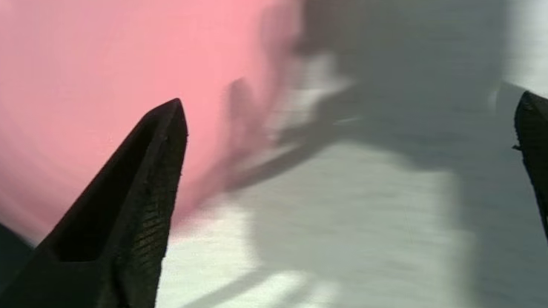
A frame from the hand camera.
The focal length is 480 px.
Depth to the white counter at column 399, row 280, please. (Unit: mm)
173 millimetres
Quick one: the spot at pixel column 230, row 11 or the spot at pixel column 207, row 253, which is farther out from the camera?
the spot at pixel column 207, row 253
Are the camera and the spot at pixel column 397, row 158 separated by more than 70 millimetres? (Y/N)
Y
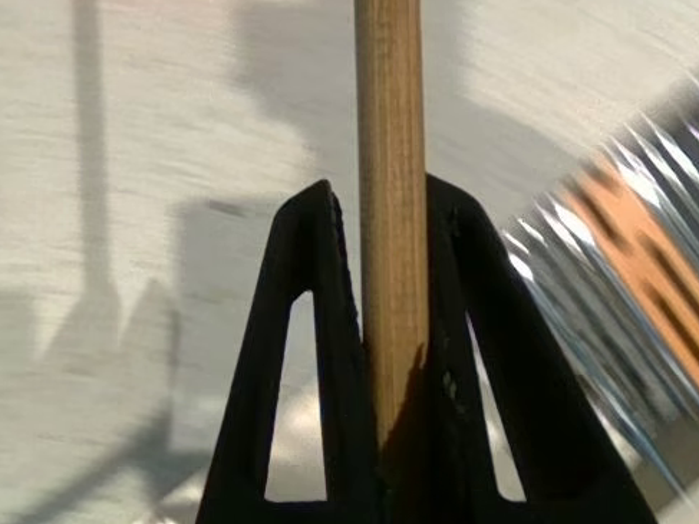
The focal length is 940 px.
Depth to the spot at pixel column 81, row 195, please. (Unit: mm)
273 millimetres
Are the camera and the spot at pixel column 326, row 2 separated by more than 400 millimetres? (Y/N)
N
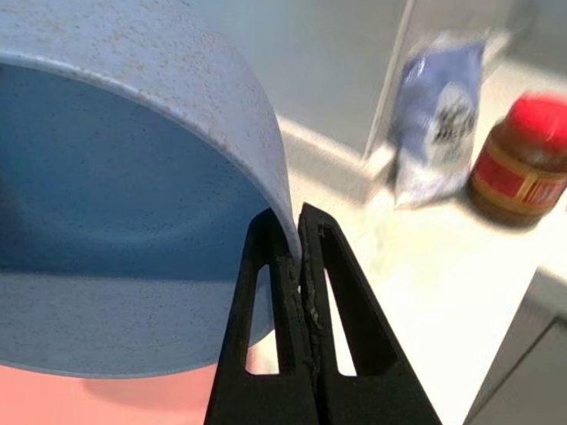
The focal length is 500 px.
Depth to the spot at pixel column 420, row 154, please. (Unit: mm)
483 millimetres
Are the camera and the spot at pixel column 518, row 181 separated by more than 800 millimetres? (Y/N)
N
